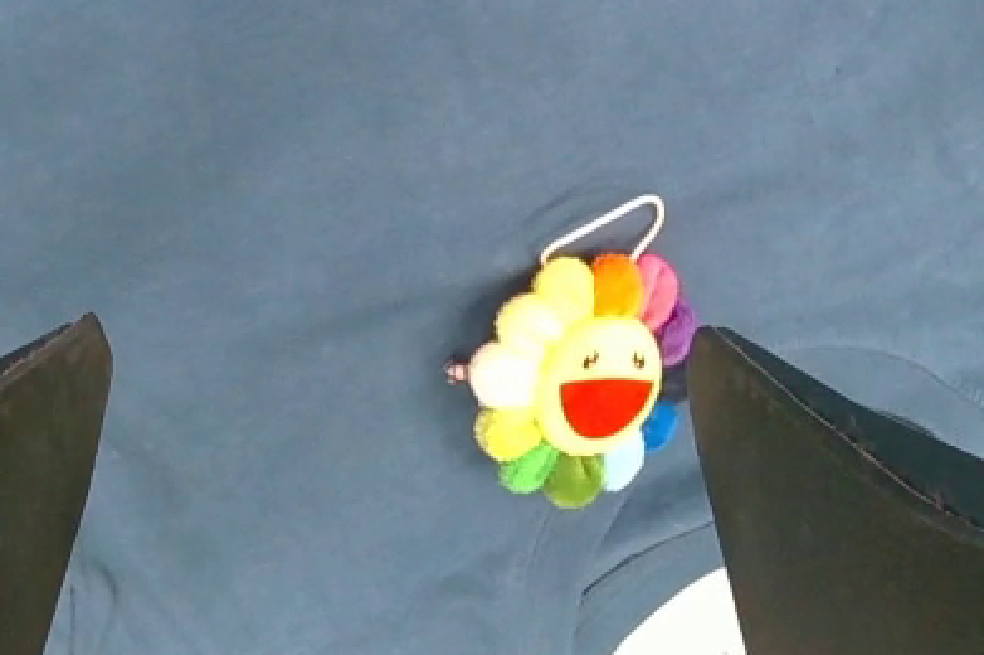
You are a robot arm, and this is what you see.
[request] Please tell me the depth of the brooch at x=582, y=381 as seen from the camera. Answer in a sentence.
[reply] From the viewpoint of this photo, the brooch at x=582, y=381 is 0.257 metres away.
[request] Right or left: which way to slide the gripper toward the brooch at x=582, y=381? Answer in a sentence.
[reply] In this image, the brooch at x=582, y=381 sits on the gripper's right.
